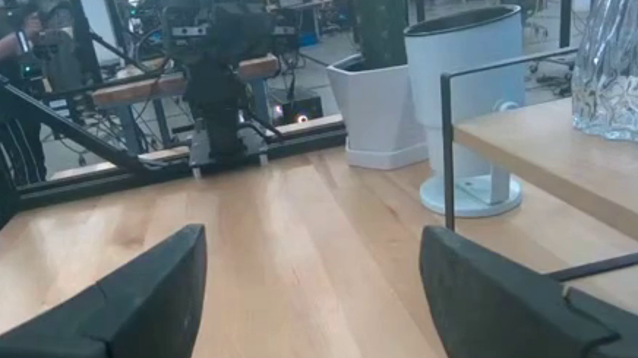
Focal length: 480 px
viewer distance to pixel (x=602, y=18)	10.0 inches
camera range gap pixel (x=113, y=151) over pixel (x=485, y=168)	8.0 inches
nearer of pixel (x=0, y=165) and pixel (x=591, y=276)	Pixel (x=591, y=276)
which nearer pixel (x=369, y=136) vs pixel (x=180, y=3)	Pixel (x=180, y=3)
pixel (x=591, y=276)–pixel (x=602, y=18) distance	8.8 inches
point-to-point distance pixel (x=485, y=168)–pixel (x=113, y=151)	21.2 inches
